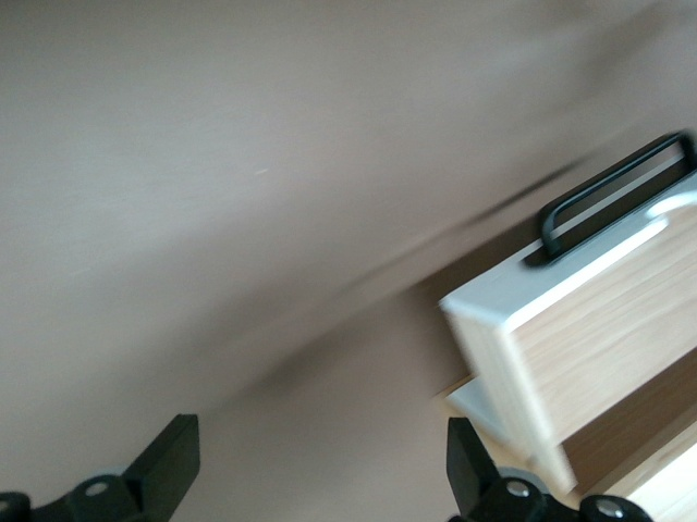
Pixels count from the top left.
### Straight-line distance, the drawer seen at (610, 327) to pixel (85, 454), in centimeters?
Best guess: 47.4 centimeters.

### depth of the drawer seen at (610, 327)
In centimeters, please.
37.1 centimeters or so.

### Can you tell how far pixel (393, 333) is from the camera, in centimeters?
Roughly 44.6 centimeters.

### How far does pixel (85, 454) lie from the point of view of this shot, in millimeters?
Pixel (85, 454) sits about 364 millimeters away.

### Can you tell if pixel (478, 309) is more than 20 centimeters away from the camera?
yes

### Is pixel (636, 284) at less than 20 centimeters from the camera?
no

